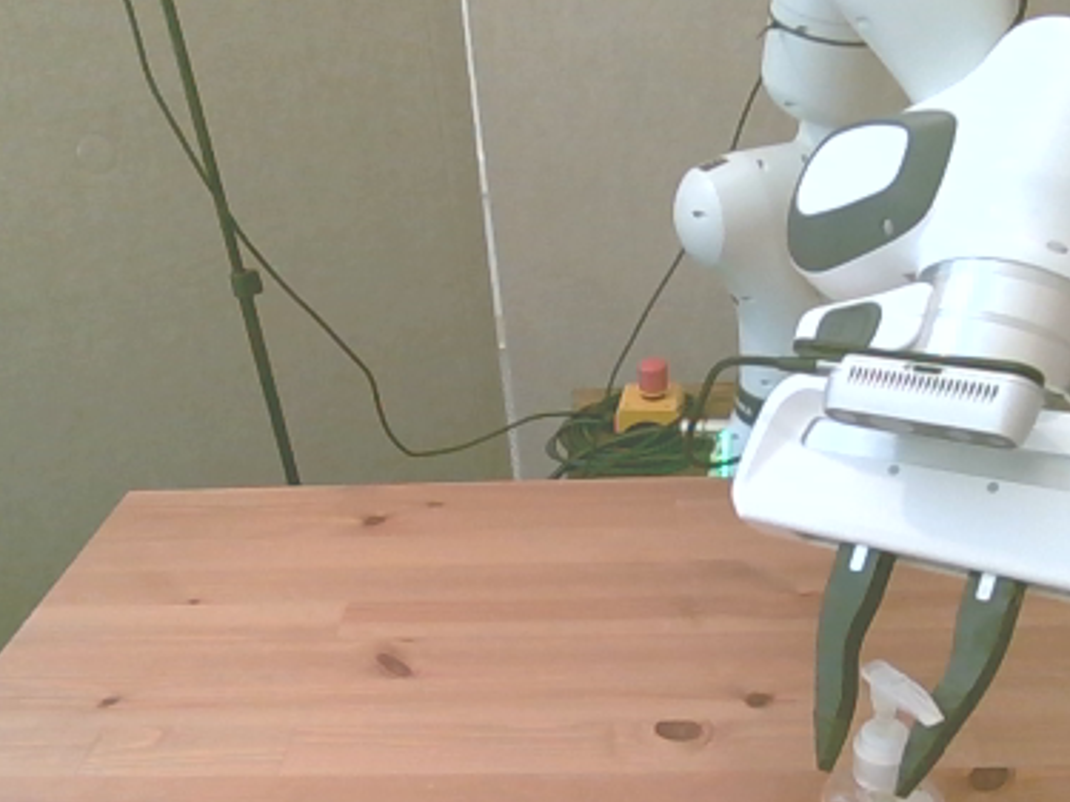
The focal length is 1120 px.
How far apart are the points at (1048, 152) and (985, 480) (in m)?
0.141
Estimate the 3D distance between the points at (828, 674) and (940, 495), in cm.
9.2
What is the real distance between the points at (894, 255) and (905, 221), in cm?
2.1
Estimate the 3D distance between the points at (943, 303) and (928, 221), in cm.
5.1
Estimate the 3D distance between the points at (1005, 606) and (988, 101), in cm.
22.6
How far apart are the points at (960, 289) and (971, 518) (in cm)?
9.7
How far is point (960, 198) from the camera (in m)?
0.497
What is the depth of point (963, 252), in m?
0.482
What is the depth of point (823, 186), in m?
0.539
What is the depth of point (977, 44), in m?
0.658
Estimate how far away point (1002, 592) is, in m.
0.467
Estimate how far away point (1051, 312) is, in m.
0.466
